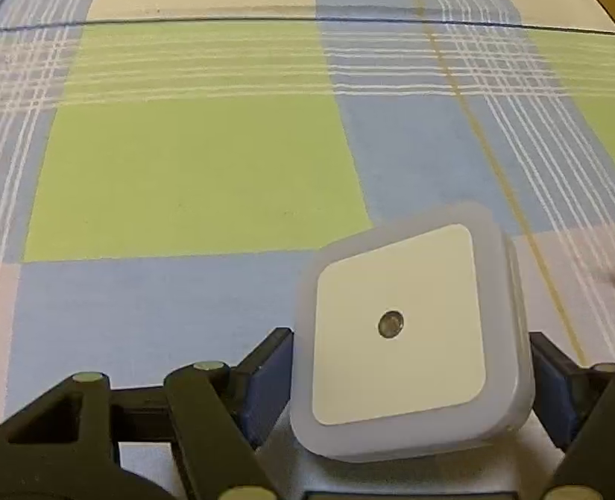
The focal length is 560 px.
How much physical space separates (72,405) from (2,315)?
127 mm

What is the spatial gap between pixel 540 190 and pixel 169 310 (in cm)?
17.8

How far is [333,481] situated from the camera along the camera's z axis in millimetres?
164

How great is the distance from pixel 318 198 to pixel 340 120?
5.2 cm

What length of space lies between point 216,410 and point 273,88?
8.53 inches

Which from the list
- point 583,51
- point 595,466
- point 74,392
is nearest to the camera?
point 595,466

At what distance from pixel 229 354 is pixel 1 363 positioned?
88mm

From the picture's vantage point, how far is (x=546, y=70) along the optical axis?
0.313 metres

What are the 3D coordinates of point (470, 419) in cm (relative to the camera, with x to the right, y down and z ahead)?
(3.4, 3.7, 11.3)

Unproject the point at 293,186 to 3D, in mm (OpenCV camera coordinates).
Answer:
(-6, -27, 241)

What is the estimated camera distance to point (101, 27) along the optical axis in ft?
0.981

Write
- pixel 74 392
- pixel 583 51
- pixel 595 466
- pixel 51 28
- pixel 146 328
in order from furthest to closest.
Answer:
1. pixel 583 51
2. pixel 51 28
3. pixel 146 328
4. pixel 74 392
5. pixel 595 466

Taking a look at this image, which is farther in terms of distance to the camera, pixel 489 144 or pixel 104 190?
pixel 489 144

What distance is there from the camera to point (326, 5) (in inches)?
12.91

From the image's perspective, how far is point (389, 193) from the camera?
0.796 ft

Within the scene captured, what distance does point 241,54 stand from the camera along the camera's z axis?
0.959 feet

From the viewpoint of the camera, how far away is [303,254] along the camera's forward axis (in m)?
0.220

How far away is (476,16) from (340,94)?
13.6cm

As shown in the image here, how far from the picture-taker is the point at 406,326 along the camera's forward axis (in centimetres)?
13.4

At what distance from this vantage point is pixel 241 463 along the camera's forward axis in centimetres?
7.4

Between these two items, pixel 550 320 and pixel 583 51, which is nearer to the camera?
pixel 550 320

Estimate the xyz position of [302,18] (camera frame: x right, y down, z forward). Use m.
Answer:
(-0.007, -0.139, 0.318)

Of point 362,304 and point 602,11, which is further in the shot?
point 602,11
